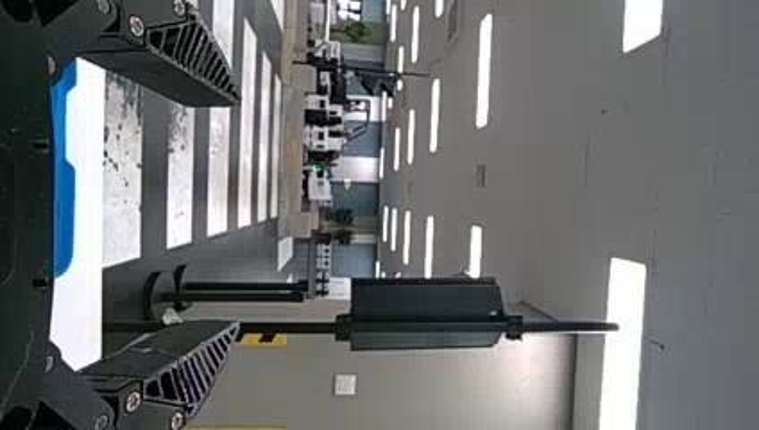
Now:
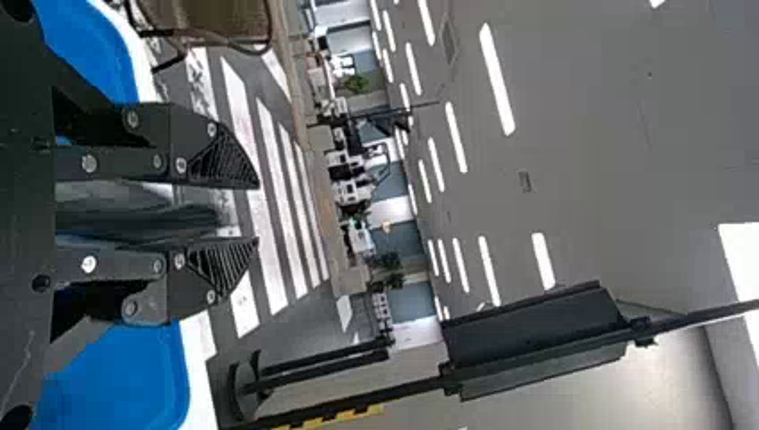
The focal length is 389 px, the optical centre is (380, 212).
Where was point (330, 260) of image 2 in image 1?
[282, 200]
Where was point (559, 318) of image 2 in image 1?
[452, 300]
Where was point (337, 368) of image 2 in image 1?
[255, 298]
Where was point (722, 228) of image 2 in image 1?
[613, 260]
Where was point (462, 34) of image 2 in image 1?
[467, 16]
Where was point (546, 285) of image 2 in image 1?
[472, 275]
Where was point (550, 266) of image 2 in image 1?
[480, 259]
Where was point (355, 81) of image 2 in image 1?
[357, 28]
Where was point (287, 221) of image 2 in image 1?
[247, 150]
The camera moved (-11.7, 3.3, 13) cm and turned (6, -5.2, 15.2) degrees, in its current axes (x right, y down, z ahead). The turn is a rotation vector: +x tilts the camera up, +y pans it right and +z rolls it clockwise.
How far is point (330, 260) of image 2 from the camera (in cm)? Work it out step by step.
In image 1: (282, 200)
Lens distortion: small
Without the rotation = (282, 200) rotated by (-6, 5.2, -15.2) degrees = (324, 261)
Disparity in x = 324 - 330 = -6 px, too small to triangulate
Depth by eye ≈ 647.8 cm
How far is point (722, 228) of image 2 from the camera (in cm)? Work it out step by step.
In image 1: (613, 260)
Lens distortion: small
Without the rotation = (613, 260) rotated by (-6, 5.2, -15.2) degrees = (677, 233)
Disparity in x = 677 - 722 = -45 px
Pixels from centre = 677 - 380 = 297 px
Depth = (focal length * move right - pixels from centre * move ahead) / disparity = (389 * (-11.7) - 297 * 13) / (-45) = (-4551.3 - 3861) / (-45) = -8412.3 / (-45) = 186.9 cm
